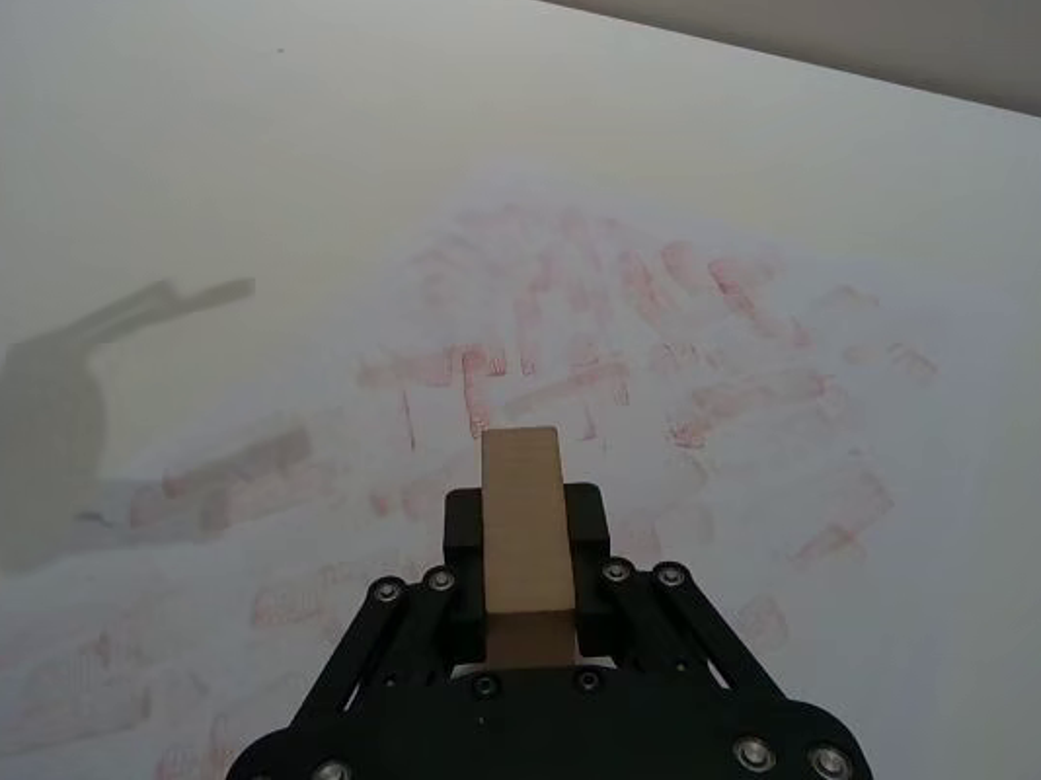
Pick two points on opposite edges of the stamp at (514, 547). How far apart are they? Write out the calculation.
Actual size ≈ 1.8 cm
Edge pixels: (482, 549), (571, 546)
Apparent size = sqrt((571 - 482)^2 + (549 - 546)^2) = 89 px
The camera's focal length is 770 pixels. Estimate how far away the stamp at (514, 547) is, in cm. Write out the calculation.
Depth = focal length * actual size / apparent size = 770 * 1.8 / 89 = 15.6 cm
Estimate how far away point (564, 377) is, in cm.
24.5
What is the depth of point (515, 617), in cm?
14.6
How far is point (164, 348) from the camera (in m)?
0.260
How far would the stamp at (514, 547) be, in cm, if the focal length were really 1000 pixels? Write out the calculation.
Depth = focal length * actual size / apparent size = 1000 * 1.8 / 89 = 20.2 cm
